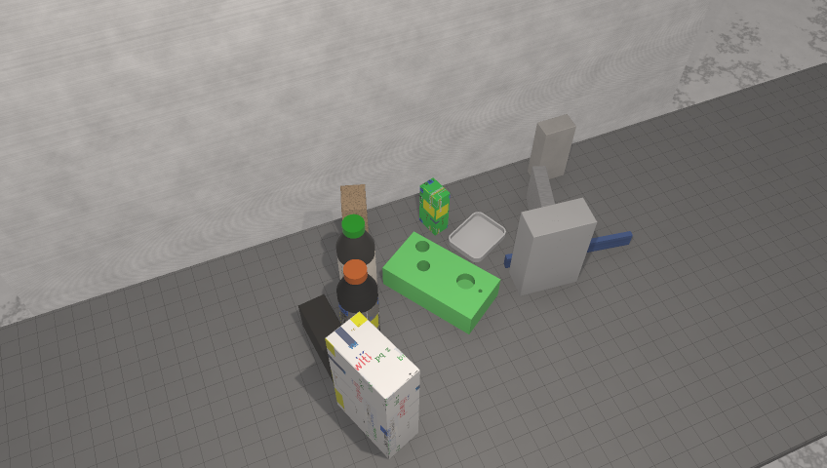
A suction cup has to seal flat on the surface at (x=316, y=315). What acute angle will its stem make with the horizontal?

About 90°.

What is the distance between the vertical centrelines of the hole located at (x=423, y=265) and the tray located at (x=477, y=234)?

About 117 millimetres.

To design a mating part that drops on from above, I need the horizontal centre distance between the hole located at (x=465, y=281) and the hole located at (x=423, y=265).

About 65 millimetres.

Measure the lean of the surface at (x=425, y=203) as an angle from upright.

About 0°.

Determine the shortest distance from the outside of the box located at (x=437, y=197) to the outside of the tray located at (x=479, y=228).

About 16 millimetres.

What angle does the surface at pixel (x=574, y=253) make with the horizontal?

About 90°.

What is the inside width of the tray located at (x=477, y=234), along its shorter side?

About 58 millimetres.

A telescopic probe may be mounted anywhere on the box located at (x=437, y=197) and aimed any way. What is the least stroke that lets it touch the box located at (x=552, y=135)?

About 174 millimetres.

